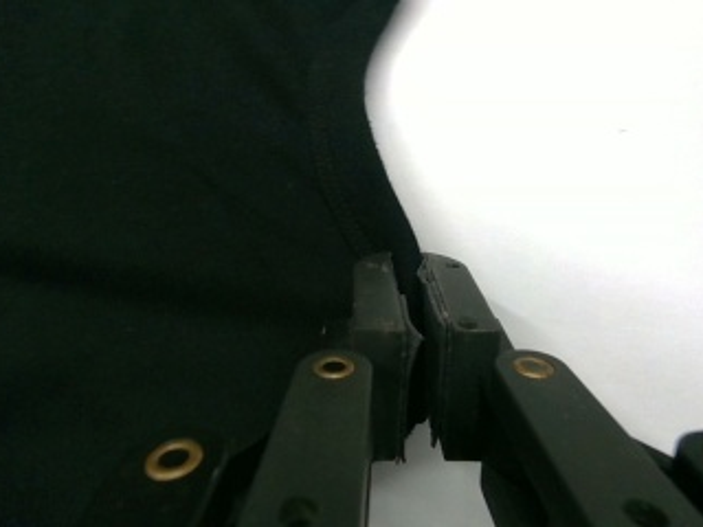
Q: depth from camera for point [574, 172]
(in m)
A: roughly 0.140 m
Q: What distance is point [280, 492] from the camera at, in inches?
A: roughly 1.9 in
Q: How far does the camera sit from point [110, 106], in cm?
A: roughly 16.6 cm
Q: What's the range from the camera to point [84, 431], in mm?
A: roughly 131 mm
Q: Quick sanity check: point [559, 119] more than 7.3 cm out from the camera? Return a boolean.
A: true
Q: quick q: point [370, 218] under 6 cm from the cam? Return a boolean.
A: false
